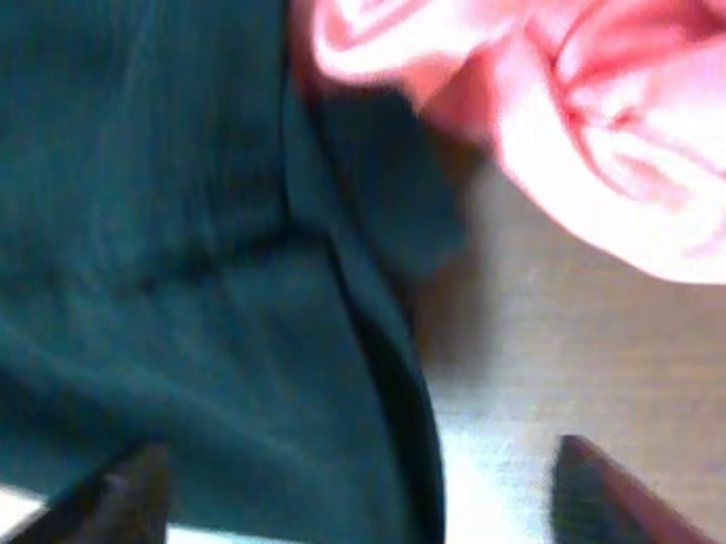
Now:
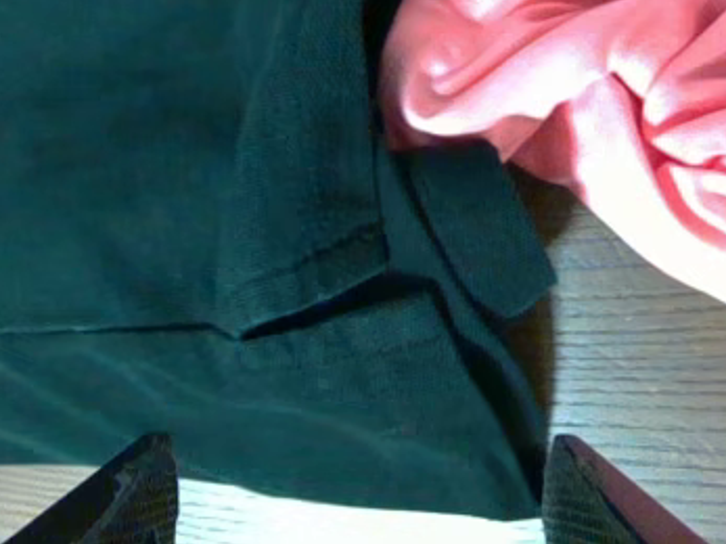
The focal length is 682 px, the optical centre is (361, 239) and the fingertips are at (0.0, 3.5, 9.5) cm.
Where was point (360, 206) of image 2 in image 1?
[262, 150]
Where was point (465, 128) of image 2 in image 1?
[377, 72]
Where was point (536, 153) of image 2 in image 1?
[449, 102]
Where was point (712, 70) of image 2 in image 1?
[628, 22]
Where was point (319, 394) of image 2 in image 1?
[190, 366]
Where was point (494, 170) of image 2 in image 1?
[408, 116]
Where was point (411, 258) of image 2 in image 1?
[311, 210]
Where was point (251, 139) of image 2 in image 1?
[143, 67]
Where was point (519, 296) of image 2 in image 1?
[431, 250]
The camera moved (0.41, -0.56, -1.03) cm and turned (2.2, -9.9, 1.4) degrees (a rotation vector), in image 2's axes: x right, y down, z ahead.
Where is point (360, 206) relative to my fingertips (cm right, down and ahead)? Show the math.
Match in image 1: (262, 150)
Lens distortion: small
Without the rotation = (262, 150) rotated by (-2.2, 9.9, -1.4) degrees = (379, 178)
Parallax in y = 178 − 206 = -28 px
Pixels from centre = 178 − 239 = -61 px
Depth = (focal length × move down − pixels from centre × move ahead) / parallax = (682 × (-0.56) − (-61) × (-1.03)) / (-28) = (-381.92 − 62.83) / (-28) = -444.75 / (-28) = 15.9 cm
Right of the camera = (x − centre x) × depth / focal length = (360 − 361) × 15.9 / 682 = 0.0 cm
Down from the camera = (y − centre y) × depth / focal length = (206 − 239) × 15.9 / 682 = -0.8 cm
Offset = (right, down, depth) − fingertips = (0.0, -0.8, 15.9) − (0.0, 3.5, 9.5) = (0.0, -4.3, 6.4) cm
Between the fingers? no
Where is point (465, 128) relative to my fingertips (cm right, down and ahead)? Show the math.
Match in image 1: (377, 72)
Lens distortion: small
Without the rotation = (377, 72) rotated by (-2.2, 9.9, -1.4) degrees = (492, 95)
Parallax in y = 95 − 128 = -33 px
Pixels from centre = 95 − 239 = -144 px
Depth = (focal length × move down − pixels from centre × move ahead) / parallax = (682 × (-0.56) − (-144) × (-1.03)) / (-33) = (-381.92 − 148.32) / (-33) = -530.24 / (-33) = 16.1 cm
Right of the camera = (x − centre x) × depth / focal length = (465 − 361) × 16.1 / 682 = 2.5 cm
Down from the camera = (y − centre y) × depth / focal length = (128 − 239) × 16.1 / 682 = -2.6 cm
Offset = (right, down, depth) − fingertips = (2.5, -2.6, 16.1) − (0.0, 3.5, 9.5) = (2.5, -6.1, 6.6) cm
Between the fingers? no
